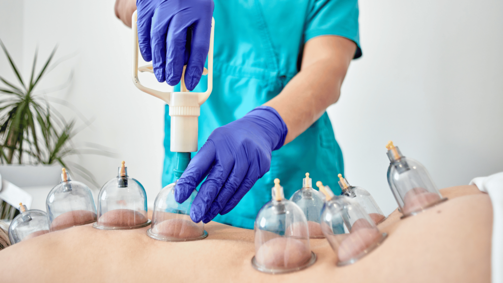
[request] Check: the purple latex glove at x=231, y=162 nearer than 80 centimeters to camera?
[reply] Yes.
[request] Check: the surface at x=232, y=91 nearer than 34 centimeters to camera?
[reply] No.
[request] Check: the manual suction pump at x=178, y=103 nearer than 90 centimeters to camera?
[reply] Yes.
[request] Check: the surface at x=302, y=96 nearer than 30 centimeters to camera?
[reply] No.
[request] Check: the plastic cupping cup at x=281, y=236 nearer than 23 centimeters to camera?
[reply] No.
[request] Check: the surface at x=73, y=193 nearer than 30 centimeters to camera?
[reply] No.
